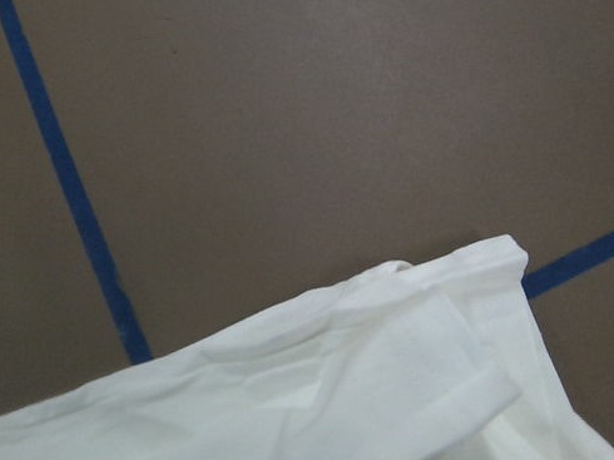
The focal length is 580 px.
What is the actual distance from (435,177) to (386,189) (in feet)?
0.074

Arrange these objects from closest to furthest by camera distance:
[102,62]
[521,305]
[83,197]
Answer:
[521,305] < [83,197] < [102,62]

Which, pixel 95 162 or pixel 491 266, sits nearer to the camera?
pixel 491 266

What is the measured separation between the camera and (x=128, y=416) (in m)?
0.248

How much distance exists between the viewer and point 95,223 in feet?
0.910

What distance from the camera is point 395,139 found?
0.268 metres

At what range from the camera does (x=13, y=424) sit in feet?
0.824

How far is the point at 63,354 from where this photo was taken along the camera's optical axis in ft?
0.854

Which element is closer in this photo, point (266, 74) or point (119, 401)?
point (119, 401)

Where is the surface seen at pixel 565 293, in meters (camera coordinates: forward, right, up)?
(0.239, 0.107, -0.027)

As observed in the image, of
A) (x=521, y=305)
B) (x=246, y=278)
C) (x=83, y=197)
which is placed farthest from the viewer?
(x=83, y=197)

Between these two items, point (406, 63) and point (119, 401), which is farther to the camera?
point (406, 63)

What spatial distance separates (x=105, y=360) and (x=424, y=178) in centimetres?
16.2

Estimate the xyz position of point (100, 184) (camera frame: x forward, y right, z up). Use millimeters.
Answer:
(283, -100, 22)

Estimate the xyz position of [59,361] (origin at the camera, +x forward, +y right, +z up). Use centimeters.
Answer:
(25.9, -10.9, -5.8)

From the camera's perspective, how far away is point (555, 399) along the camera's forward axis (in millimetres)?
227

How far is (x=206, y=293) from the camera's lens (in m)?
0.260

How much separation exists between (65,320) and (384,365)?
14.4 centimetres

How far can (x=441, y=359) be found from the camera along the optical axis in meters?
0.225

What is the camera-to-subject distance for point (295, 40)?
29.3cm

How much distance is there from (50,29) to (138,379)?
7.72 inches

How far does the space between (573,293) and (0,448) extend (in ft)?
0.816
